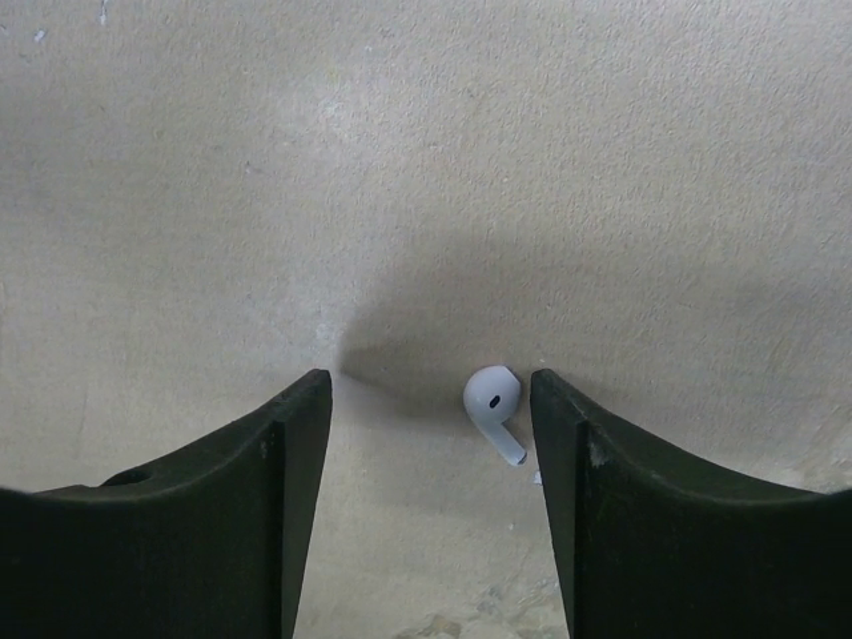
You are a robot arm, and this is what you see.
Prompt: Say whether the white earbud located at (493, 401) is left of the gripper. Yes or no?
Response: No.

